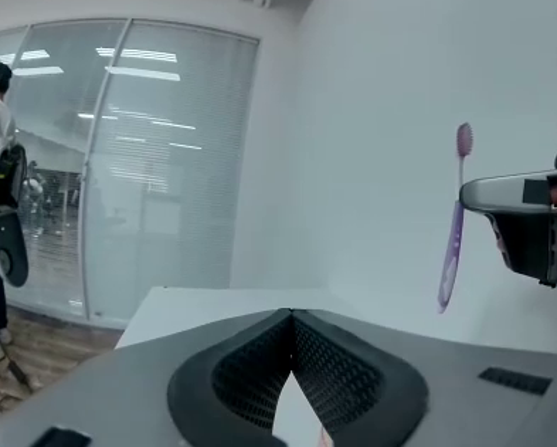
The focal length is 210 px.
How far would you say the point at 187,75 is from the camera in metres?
1.293

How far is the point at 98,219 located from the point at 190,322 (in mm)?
1332

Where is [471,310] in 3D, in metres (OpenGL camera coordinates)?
(0.350, -0.168, -0.299)

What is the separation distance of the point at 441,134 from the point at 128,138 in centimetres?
169.8

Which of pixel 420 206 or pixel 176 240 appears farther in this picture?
pixel 176 240

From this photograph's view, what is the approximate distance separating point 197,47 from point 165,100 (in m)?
0.493

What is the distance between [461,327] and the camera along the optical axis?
311 mm

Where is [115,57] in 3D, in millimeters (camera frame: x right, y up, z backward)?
(-1237, 1193, -1108)

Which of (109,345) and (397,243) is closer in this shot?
(397,243)

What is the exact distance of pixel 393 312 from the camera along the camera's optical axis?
487 mm

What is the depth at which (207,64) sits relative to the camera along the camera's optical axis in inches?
51.81

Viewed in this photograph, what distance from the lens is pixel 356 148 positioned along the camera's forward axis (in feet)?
2.245

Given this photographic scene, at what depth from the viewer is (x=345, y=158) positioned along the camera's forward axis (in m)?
0.747

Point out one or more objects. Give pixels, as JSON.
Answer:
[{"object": "toothbrush", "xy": [457, 226]}]

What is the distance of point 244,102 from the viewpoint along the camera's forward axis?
1.435 meters

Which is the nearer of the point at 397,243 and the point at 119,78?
the point at 397,243

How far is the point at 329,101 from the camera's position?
2.882ft

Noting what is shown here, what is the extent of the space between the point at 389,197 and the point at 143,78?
5.695 feet
